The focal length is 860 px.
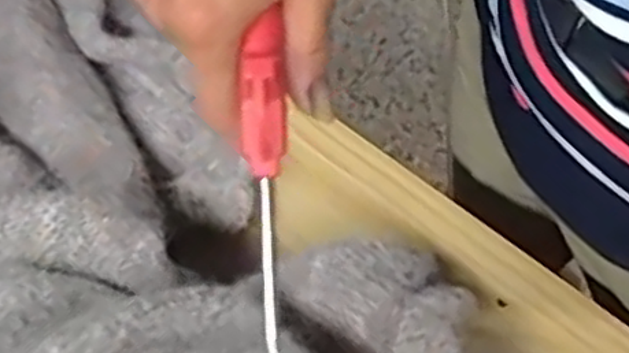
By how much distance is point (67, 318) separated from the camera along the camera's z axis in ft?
1.41

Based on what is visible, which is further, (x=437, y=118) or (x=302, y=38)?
(x=437, y=118)

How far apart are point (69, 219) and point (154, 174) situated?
0.334ft

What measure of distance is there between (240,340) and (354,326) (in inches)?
2.91

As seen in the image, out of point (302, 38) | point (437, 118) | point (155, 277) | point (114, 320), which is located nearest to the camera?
point (302, 38)

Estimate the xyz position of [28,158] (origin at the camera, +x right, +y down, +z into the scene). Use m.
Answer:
(-0.170, -0.011, 0.527)

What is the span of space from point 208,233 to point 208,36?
0.785 ft

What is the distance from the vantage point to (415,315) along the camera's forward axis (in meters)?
0.47

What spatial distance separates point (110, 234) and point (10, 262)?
0.06m

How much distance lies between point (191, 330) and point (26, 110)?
212mm

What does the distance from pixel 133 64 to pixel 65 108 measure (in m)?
0.05

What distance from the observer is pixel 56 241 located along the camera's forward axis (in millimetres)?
467

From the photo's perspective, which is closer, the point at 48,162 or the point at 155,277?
the point at 155,277

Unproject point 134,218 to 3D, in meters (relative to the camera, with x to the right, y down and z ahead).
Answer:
(-0.096, 0.023, 0.471)

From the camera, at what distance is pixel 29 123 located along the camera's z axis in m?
0.54

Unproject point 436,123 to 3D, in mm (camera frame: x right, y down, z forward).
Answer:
(202, -87, 1420)

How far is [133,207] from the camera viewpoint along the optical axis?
18.81 inches

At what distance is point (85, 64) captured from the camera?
56.8cm

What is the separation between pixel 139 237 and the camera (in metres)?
0.46

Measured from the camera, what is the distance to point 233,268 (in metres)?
0.54

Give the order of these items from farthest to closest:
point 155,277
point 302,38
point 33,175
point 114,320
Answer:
1. point 33,175
2. point 155,277
3. point 114,320
4. point 302,38

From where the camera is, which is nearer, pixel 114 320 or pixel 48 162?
pixel 114 320

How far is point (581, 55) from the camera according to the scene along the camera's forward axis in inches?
13.92
